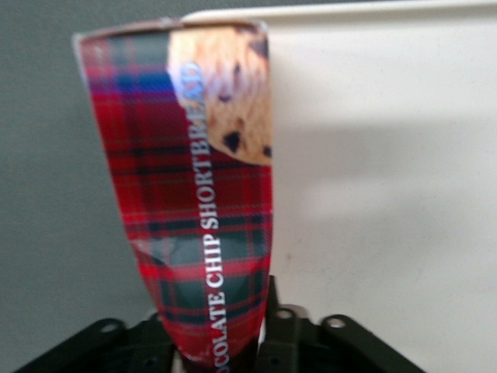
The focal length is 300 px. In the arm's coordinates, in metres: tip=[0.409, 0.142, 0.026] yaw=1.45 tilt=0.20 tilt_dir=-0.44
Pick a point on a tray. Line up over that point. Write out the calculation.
Tray: at (380, 201)
Spot straight below the gripper: (232, 267)
Gap right in the image ≈ 0.081 m
Gap up in the image ≈ 0.045 m
Image right, in the arm's axes = (cos(yaw), sin(yaw)) = (cos(1.45), sin(1.45)) = (0.121, 0.993)
Image up, in the arm's axes = (-sin(yaw), cos(yaw)) = (-0.993, 0.121)
Move = gap right × image right + gap up × image up = 0.081 × (0.121, 0.993) + 0.045 × (-0.993, 0.121) = (-0.035, 0.086) m
Target = tip + move = (0.409, 0.142) + (-0.035, 0.086) = (0.374, 0.228) m
Length of the move = √((-0.035)² + 0.086²) = 0.093 m
Lined up before moving (within 0.02 m)? 0.093 ≥ 0.02, so no
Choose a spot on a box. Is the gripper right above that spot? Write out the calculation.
Box: at (194, 194)
Spot straight below the gripper: (232, 267)
Gap right in the image ≈ 0.004 m
Gap up in the image ≈ 0.081 m
Image right, in the arm's axes = (cos(yaw), sin(yaw)) = (cos(1.45), sin(1.45)) = (0.121, 0.993)
Image up, in the arm's axes = (-sin(yaw), cos(yaw)) = (-0.993, 0.121)
Move = gap right × image right + gap up × image up = 0.004 × (0.121, 0.993) + 0.081 × (-0.993, 0.121) = (-0.080, 0.014) m
Target = tip + move = (0.409, 0.142) + (-0.080, 0.014) = (0.329, 0.156) m
Length of the move = √((-0.080)² + 0.014²) = 0.081 m
Lined up (within 0.02 m)? 0.081 ≥ 0.02, so no
